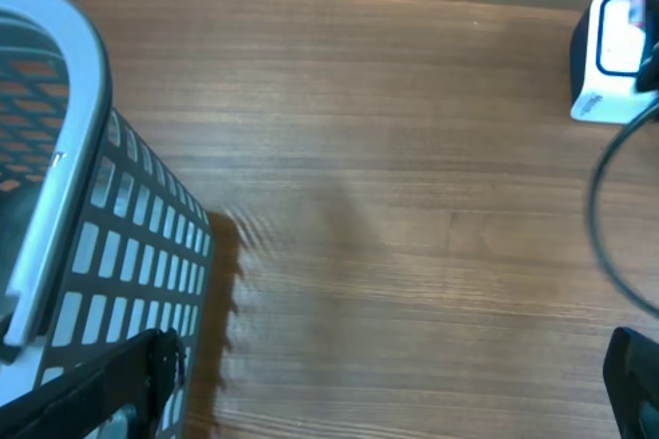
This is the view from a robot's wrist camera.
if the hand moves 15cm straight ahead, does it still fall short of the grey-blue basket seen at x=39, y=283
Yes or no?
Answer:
No.
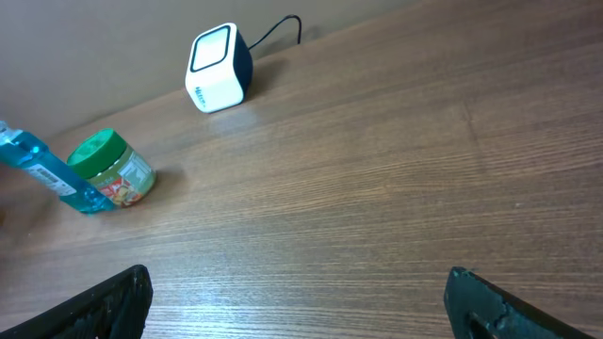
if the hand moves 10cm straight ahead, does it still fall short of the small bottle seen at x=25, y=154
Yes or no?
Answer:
Yes.
